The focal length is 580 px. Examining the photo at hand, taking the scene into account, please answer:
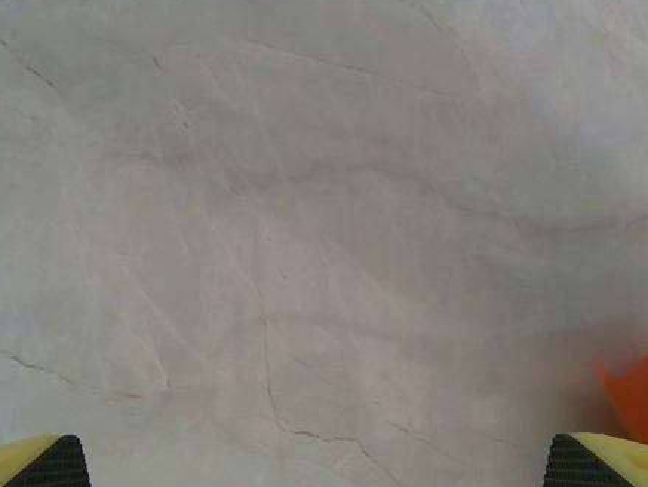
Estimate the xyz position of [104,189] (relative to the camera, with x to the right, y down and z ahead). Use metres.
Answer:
(-0.083, -0.020, 0.217)

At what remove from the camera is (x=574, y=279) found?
0.987 feet

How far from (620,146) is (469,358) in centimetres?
15.4

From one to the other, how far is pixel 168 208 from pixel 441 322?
0.131 m

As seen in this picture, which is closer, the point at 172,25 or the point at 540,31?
the point at 172,25

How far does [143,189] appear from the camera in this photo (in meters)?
0.222

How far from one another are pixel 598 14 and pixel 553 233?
13.4cm

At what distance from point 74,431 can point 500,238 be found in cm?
20.5

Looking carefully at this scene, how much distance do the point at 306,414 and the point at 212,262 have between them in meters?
0.073

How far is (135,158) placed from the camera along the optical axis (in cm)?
22.3

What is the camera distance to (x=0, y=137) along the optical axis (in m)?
0.205

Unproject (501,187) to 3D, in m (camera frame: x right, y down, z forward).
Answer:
(0.088, -0.027, 0.289)

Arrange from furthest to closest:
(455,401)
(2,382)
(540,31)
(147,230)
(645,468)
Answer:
(540,31) → (455,401) → (147,230) → (2,382) → (645,468)

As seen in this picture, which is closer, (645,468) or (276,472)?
(645,468)

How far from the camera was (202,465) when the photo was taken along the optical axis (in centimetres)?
21.9

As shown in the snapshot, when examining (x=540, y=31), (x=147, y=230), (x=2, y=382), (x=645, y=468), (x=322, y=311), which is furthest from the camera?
(x=540, y=31)

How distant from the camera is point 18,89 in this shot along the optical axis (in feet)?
0.686

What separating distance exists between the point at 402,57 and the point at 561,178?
106mm

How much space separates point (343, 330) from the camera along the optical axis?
0.813 feet

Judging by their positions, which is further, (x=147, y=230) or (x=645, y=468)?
(x=147, y=230)

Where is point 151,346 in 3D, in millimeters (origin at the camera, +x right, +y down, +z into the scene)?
(-65, 39, 217)

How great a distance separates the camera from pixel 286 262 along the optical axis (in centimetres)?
24.2

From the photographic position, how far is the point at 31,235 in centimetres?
20.6
